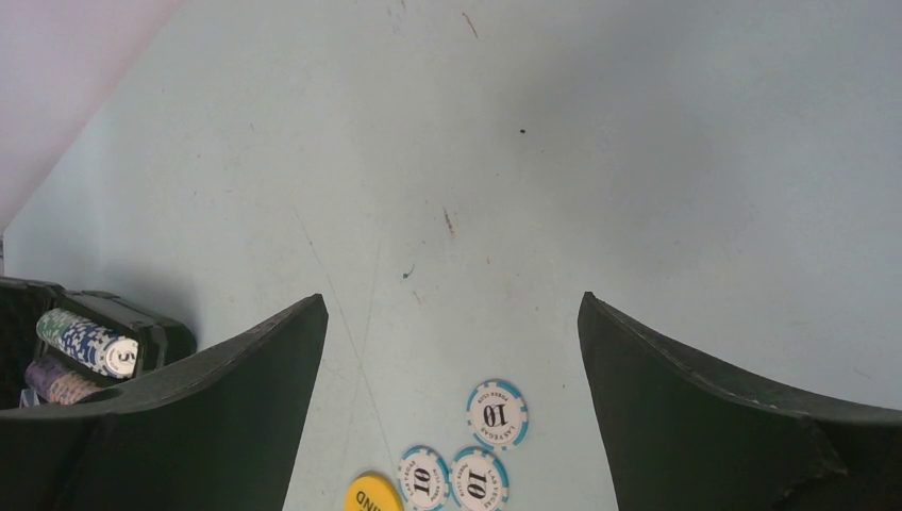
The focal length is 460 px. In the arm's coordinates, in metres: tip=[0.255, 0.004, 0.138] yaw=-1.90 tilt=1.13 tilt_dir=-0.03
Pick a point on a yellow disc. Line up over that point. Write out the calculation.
Yellow disc: at (370, 490)
Where the gripper would land: (574, 314)
Gap right in the picture ≈ -0.146 m
Gap up in the picture ≈ -0.118 m
Picture right, in the arm's axes = (cos(yaw), sin(yaw)) = (cos(-1.90), sin(-1.90)) = (-0.323, -0.946)
Picture up, in the arm's axes = (-sin(yaw), cos(yaw)) = (0.946, -0.323)
Move = gap right · picture right + gap up · picture up = -0.146 · (-0.323, -0.946) + (-0.118) · (0.946, -0.323) = (-0.064, 0.176) m
New position = tip + move = (0.255, 0.004) + (-0.064, 0.176) = (0.191, 0.180) m
Length of the move = √((-0.064)² + 0.176²) = 0.187 m
Lined up to begin with (within 0.02 m)? 0.187 ≥ 0.02, so no
